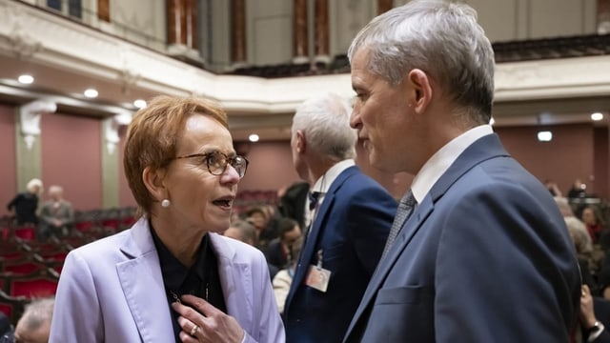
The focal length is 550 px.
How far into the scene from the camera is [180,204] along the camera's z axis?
133 centimetres

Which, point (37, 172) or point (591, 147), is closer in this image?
point (37, 172)

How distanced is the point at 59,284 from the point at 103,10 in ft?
41.3

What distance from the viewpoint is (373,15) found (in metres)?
16.5

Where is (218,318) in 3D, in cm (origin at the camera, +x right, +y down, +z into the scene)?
(-20, 34, 128)

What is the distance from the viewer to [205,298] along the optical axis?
1.40 m

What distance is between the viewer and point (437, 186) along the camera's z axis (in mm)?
928

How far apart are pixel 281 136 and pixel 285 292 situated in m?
15.5

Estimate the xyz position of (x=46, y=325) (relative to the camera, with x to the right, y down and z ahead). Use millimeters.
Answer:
(-1067, 635, 2252)

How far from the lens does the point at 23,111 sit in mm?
10789

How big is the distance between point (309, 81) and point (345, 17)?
15.0 feet

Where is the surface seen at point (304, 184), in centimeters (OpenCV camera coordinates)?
(-1, 15, 635)

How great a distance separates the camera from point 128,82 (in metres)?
9.53

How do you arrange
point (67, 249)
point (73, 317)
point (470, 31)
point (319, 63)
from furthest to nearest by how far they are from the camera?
point (319, 63) → point (67, 249) → point (73, 317) → point (470, 31)

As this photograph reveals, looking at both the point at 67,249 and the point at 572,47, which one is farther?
the point at 572,47

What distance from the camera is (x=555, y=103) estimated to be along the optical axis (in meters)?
11.9

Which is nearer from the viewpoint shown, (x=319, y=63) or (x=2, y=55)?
(x=2, y=55)

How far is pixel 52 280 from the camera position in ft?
12.9

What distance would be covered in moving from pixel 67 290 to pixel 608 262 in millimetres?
2895

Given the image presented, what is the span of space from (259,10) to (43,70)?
10.1 metres

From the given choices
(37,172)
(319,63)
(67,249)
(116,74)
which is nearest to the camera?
(67,249)

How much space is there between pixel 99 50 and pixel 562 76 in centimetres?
886

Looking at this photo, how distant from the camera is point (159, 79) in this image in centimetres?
1049
